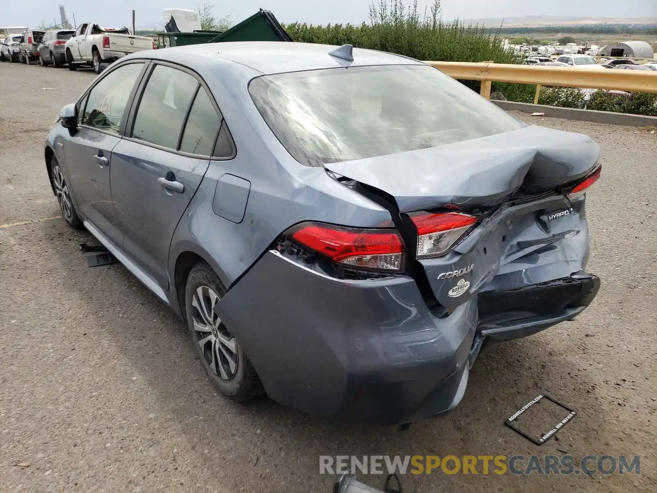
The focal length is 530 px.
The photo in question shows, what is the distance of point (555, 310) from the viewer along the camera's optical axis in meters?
2.51

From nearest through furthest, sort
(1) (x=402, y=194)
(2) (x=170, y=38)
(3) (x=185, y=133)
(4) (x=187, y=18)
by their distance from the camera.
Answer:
(1) (x=402, y=194), (3) (x=185, y=133), (2) (x=170, y=38), (4) (x=187, y=18)

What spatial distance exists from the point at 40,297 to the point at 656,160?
718cm

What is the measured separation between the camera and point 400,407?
2.05 metres

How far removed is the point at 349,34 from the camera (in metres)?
15.5

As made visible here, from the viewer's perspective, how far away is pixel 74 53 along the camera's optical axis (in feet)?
70.2

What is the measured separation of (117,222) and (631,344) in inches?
132

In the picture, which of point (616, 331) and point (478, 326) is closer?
point (478, 326)

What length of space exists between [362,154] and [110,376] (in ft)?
6.09

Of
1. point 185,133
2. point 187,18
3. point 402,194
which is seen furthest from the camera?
point 187,18

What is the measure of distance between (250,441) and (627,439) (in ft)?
5.78

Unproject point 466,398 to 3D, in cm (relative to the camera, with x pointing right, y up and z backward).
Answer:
(72, -79, -276)

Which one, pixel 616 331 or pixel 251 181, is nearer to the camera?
pixel 251 181

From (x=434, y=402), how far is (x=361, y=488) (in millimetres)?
434

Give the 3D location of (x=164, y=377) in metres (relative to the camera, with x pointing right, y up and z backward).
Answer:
(-0.91, -0.72, -2.92)

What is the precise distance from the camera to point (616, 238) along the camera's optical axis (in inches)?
182

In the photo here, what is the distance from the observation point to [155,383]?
2869mm

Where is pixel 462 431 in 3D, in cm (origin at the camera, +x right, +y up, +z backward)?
(64, -89, -253)

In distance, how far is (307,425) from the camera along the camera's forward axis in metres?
2.59

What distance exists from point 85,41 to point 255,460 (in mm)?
22078

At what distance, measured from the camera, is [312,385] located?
83.0 inches

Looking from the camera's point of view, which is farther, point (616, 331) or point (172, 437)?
point (616, 331)

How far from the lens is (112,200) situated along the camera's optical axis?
3545 millimetres
